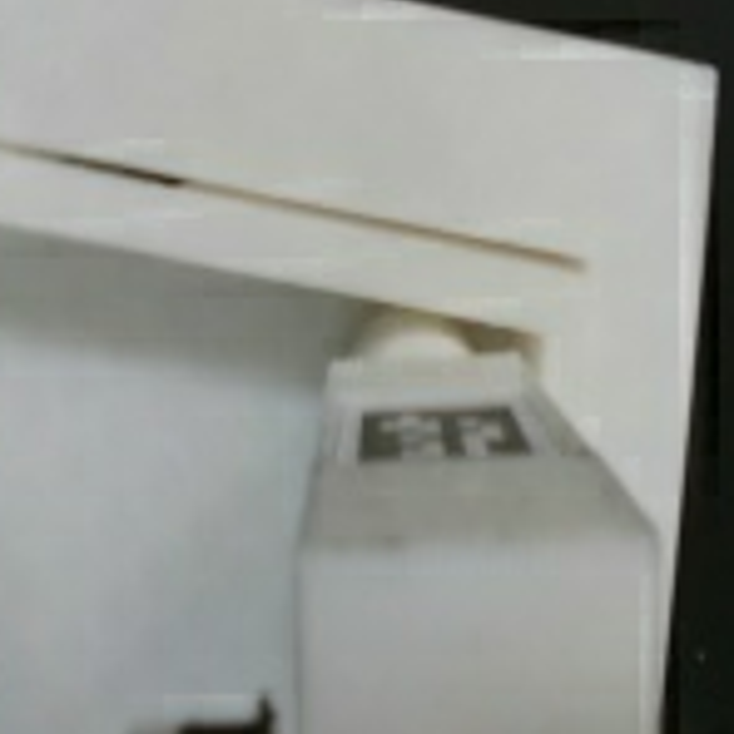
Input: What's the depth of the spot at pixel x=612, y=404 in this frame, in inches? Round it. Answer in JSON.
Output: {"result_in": 5}
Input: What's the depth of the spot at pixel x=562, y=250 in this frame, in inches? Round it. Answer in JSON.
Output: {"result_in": 5}
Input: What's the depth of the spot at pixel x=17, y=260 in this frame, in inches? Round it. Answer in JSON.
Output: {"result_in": 6}
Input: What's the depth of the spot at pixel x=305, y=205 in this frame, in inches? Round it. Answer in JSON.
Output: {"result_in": 5}
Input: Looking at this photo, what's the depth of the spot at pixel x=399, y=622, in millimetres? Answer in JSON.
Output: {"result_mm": 60}
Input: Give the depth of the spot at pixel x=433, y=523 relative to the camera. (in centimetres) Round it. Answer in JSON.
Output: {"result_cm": 6}
